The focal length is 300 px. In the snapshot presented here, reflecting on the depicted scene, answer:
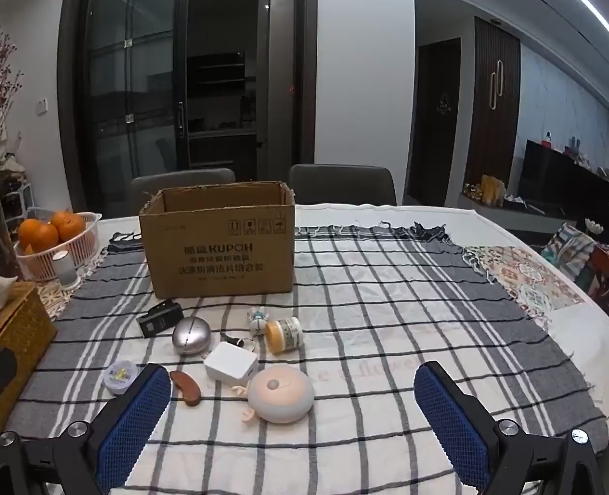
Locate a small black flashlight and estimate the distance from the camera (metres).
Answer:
(158, 318), 0.378 metres

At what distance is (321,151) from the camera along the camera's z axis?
165.1cm

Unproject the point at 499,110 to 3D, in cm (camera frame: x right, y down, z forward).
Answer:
(197.2, -145.0, 230.2)

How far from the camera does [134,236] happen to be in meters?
0.684

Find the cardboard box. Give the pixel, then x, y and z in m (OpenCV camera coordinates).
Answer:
[218, 245], at (-0.125, -0.004, 0.419)

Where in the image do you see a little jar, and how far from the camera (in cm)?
(283,333), 35.1 cm

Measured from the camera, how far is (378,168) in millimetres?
999

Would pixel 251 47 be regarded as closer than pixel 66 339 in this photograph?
No

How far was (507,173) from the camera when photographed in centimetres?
264.4

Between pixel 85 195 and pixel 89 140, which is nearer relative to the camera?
pixel 89 140

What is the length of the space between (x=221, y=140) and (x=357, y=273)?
329.4 cm

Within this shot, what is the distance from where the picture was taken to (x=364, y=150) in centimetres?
168.2

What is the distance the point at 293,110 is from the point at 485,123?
203.5cm

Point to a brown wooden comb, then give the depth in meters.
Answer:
(185,387), 0.289 meters

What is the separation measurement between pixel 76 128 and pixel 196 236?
179.2 cm

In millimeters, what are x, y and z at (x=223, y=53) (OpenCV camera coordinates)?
(-939, -2397, 2956)

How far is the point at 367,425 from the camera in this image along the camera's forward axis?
269mm

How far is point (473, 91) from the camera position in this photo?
2288 millimetres

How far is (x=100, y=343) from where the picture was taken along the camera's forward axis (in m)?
0.346

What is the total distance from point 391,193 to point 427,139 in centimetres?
296.5

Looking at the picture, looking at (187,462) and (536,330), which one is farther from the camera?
(536,330)
